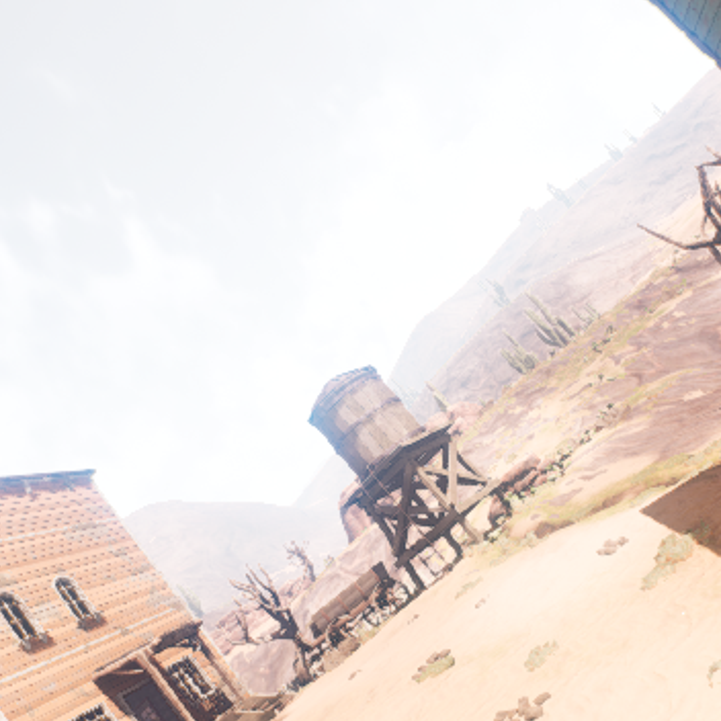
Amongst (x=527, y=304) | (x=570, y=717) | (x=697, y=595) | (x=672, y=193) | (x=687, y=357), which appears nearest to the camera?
(x=570, y=717)

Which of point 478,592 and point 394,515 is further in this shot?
point 394,515

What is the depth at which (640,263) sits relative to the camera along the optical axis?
60.2 meters

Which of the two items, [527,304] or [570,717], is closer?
[570,717]

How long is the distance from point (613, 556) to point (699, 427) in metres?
7.52

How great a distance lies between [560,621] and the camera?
351 inches

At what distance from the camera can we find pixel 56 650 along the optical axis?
17.6m

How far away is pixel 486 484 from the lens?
63.1 feet

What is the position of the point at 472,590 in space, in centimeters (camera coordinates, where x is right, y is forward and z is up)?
(263, 1449, -542)

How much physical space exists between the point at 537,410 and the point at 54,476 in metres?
21.1

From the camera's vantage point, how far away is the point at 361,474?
1922 cm

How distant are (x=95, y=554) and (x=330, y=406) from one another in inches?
381

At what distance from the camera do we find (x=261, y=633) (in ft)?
155

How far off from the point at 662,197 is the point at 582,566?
77883 millimetres

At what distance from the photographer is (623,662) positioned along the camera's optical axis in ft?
21.4

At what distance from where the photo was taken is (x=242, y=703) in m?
17.8

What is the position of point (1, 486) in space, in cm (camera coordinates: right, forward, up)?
(-1125, 2115, -415)

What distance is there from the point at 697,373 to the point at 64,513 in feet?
74.8

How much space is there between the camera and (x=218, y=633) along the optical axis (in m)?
52.0

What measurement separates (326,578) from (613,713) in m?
37.1

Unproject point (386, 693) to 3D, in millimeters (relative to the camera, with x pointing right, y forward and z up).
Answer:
(459, 10812, -5925)

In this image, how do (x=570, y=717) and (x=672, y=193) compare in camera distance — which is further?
(x=672, y=193)

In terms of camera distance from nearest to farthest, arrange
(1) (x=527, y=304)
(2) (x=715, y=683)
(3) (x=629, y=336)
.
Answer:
1. (2) (x=715, y=683)
2. (3) (x=629, y=336)
3. (1) (x=527, y=304)
